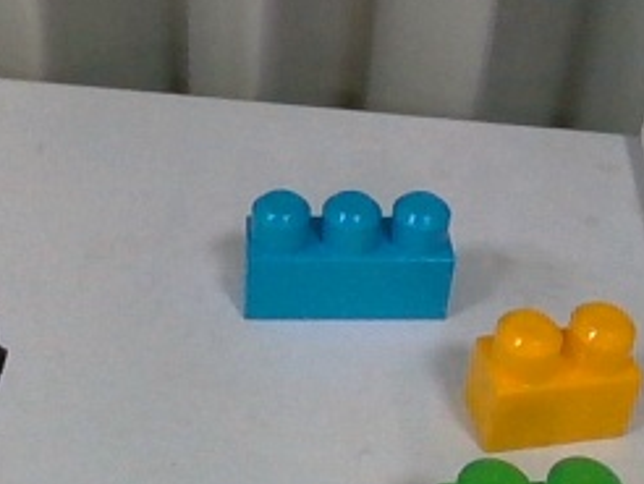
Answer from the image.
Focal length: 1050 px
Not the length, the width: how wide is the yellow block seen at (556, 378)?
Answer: 7.3 cm.
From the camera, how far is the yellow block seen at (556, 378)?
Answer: 42.5 cm.
